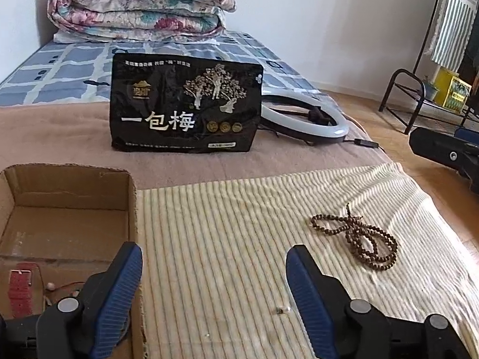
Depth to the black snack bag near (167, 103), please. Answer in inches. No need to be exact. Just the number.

17

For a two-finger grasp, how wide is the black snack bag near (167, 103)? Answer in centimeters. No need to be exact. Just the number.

15

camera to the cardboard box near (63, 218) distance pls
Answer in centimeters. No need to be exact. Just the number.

31

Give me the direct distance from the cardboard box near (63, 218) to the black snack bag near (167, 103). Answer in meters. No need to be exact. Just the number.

0.22

